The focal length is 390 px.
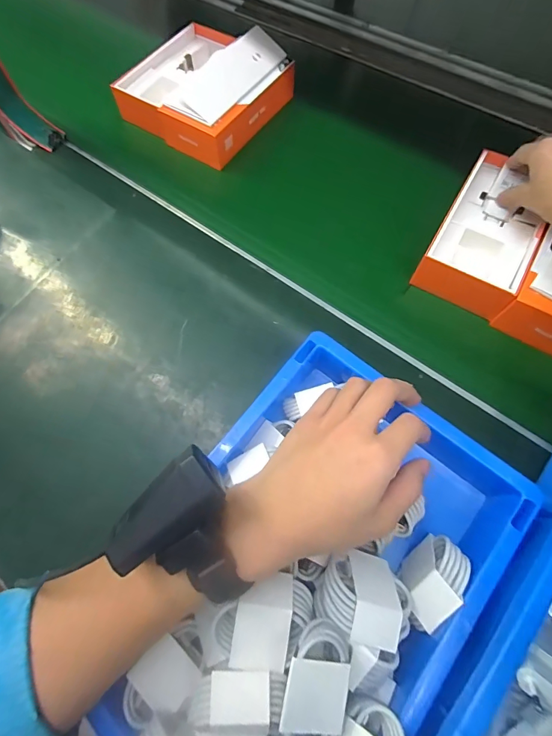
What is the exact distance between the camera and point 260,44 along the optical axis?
0.486 m

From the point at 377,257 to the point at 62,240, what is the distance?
0.419 metres

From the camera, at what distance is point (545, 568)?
265 millimetres

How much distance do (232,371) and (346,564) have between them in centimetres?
19.7

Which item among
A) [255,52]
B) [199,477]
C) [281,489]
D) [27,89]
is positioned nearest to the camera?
[199,477]

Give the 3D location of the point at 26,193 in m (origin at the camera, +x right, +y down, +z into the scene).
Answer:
(-0.340, -0.238, 0.488)

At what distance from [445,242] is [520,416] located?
0.698ft

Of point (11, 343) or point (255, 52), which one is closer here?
point (11, 343)

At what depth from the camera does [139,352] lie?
16.42 inches

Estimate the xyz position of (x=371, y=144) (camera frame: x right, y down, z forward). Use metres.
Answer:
(0.141, -0.334, 0.548)

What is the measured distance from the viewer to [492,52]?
91.0cm

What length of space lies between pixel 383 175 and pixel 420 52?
25.4 cm

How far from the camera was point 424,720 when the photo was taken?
0.267 m

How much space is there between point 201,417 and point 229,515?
15.1cm

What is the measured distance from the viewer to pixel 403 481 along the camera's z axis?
277 millimetres

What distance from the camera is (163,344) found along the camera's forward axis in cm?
41.9

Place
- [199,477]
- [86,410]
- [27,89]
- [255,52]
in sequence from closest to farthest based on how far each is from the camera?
[199,477]
[86,410]
[255,52]
[27,89]

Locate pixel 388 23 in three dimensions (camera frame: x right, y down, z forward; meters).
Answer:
(0.336, -1.031, 1.065)

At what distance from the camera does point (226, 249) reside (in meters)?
0.459

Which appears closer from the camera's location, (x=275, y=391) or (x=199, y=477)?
(x=199, y=477)

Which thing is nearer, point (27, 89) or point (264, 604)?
point (264, 604)

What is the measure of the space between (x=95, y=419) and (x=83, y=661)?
206mm

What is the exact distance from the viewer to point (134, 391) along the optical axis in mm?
404
